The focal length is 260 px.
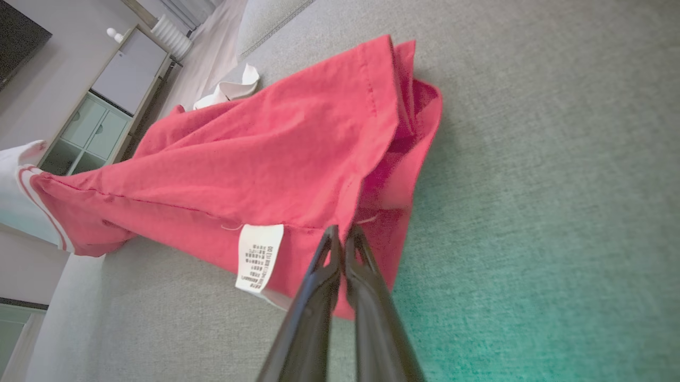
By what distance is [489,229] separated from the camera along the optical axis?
10.2 cm

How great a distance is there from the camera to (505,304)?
9.2 cm

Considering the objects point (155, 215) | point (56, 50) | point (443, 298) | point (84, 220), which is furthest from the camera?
point (56, 50)

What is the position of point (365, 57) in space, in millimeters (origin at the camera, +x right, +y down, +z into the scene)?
(12, -73, 122)

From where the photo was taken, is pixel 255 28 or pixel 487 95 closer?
pixel 487 95

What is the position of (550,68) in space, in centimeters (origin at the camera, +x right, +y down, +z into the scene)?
(9.1, -6.2, 10.9)

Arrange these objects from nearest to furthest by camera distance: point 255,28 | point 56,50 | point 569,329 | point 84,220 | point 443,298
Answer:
point 569,329
point 443,298
point 84,220
point 255,28
point 56,50

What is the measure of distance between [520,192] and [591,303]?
4.3cm

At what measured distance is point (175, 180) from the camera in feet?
0.515

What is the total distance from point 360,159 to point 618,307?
0.102m

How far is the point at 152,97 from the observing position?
2.330 m

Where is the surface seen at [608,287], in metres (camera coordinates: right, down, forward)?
(0.085, 0.024, 0.079)

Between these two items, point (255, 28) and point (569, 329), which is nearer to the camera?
point (569, 329)

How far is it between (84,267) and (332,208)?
0.447 m

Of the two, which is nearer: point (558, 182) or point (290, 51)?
point (558, 182)

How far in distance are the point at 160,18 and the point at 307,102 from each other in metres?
3.831

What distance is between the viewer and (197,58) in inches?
93.05

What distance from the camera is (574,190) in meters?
0.091

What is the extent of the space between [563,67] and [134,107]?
2.723 metres

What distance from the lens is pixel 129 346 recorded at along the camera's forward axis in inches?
8.67

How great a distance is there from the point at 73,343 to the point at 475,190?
45.7 centimetres

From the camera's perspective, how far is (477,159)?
11.2 cm

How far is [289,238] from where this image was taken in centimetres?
12.7
